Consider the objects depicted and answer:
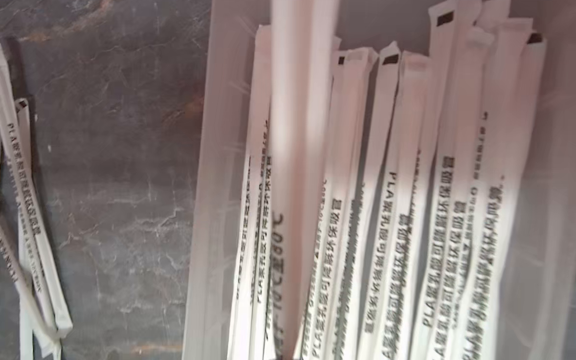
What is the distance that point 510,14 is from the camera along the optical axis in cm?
18.7

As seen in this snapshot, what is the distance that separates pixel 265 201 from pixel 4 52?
0.283m

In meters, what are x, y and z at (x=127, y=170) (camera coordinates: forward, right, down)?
(0.258, -0.127, -0.006)

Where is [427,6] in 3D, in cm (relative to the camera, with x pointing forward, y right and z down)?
(19.8, 8.1, -9.4)

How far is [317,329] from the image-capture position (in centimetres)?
20.4

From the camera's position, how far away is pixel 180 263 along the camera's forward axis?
0.245m

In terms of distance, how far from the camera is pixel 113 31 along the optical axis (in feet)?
0.864

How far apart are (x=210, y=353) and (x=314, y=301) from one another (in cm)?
8.2

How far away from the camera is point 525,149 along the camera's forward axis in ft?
0.590

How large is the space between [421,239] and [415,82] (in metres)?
0.084

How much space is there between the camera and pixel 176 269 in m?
0.245

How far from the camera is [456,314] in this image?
0.186 metres

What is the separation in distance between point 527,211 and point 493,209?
2.0 centimetres

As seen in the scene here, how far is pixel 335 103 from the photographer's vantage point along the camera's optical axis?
20.6 centimetres

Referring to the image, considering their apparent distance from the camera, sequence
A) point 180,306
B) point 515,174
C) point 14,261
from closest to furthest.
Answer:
point 515,174 < point 180,306 < point 14,261

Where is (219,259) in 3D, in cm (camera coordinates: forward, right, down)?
(21.8, -4.6, 5.1)

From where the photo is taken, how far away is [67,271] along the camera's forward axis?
0.276 metres

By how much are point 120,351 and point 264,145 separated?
0.653 feet

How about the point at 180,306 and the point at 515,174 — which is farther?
the point at 180,306

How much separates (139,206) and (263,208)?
0.355 feet

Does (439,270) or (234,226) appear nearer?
(439,270)

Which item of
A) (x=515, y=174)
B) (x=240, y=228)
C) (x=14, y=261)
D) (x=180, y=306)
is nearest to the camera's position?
(x=515, y=174)
